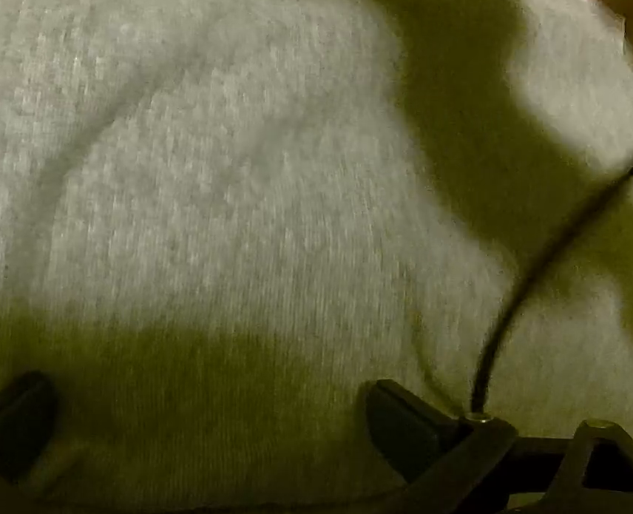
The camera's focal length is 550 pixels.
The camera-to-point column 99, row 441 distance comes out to 12.9 cm.
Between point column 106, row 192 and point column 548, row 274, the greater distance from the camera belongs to point column 548, row 274.
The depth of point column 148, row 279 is 14.8 cm.
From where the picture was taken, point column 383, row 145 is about 19.4 cm away.
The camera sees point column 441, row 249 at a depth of 19.1 cm.
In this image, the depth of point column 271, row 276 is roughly 16.3 cm.
